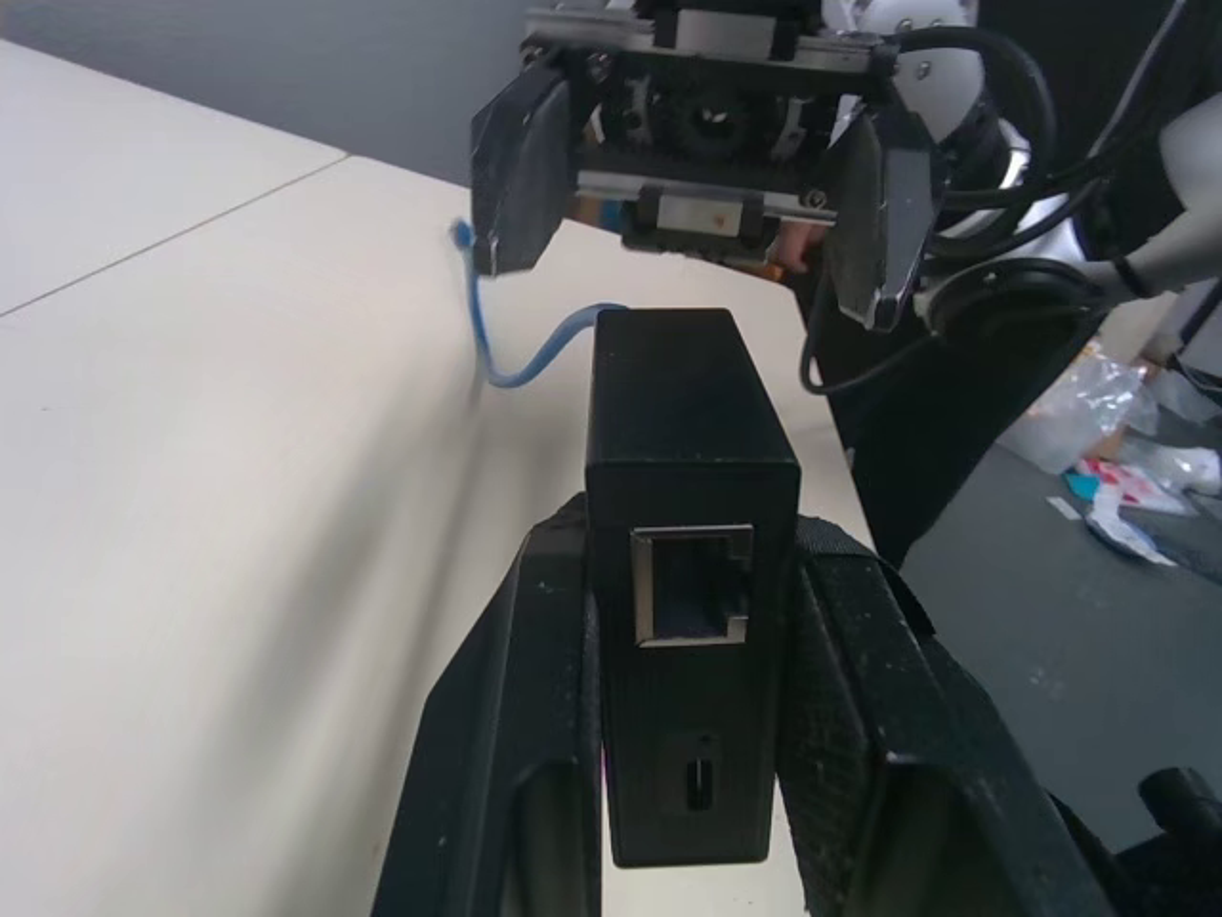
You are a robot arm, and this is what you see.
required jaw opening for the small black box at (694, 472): 2 centimetres.
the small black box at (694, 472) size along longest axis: 8 centimetres.
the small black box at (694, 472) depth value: 7 centimetres.
